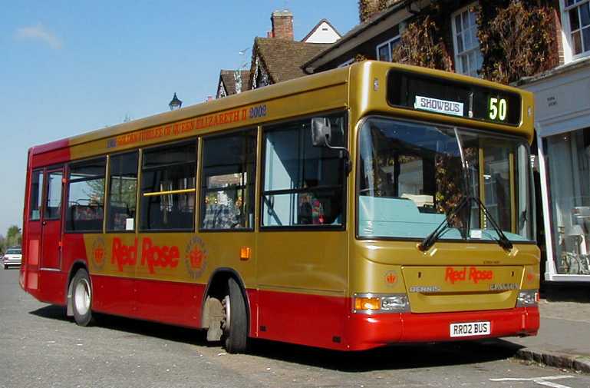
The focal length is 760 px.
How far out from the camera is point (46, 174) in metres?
14.0

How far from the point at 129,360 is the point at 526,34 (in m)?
10.2

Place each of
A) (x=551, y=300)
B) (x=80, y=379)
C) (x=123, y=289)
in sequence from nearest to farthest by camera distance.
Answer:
(x=80, y=379), (x=123, y=289), (x=551, y=300)

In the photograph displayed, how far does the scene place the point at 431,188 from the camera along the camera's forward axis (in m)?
7.96

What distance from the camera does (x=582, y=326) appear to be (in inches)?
424

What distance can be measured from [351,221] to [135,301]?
4.70m

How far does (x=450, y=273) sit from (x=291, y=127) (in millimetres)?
2347

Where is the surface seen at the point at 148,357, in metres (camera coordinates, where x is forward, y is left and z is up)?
(9.02, 1.75, -1.95)

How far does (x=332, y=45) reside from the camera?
77.7 ft

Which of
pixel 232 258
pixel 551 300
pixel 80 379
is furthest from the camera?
pixel 551 300

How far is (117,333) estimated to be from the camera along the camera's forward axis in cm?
1166

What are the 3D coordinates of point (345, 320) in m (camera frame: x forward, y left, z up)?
(7.39, -0.49, -1.24)

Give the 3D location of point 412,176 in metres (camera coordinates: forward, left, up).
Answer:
(7.88, -1.22, 0.18)

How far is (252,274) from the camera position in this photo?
871 cm

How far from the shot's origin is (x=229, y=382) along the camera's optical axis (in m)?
7.32

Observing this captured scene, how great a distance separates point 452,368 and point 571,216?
23.6ft

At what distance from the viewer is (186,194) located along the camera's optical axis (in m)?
10.0

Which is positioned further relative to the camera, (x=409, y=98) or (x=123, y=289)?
(x=123, y=289)

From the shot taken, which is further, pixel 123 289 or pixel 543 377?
pixel 123 289

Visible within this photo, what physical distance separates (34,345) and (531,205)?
6597 millimetres

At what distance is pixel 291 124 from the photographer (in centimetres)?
841

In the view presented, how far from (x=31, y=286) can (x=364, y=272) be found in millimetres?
8924
